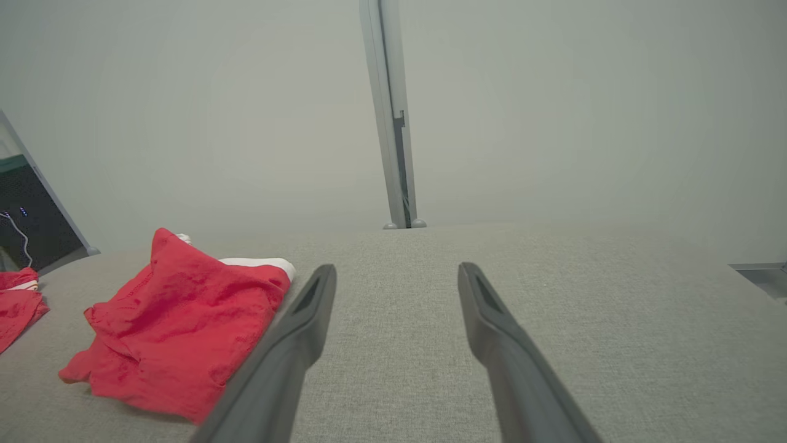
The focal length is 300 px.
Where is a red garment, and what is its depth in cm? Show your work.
Location: (181, 323)
Edges: (140, 408), (205, 254)
Size in the image = sqrt((205 - 140)^2 + (408 - 254)^2) = 167 px
Physical size ≈ 13.1 cm
Depth = focal length * physical size / size in the image = 300 * 13.1 / 167 = 23.5 cm
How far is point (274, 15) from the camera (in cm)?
58.2
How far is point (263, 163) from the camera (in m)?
0.741
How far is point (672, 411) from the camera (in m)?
0.188
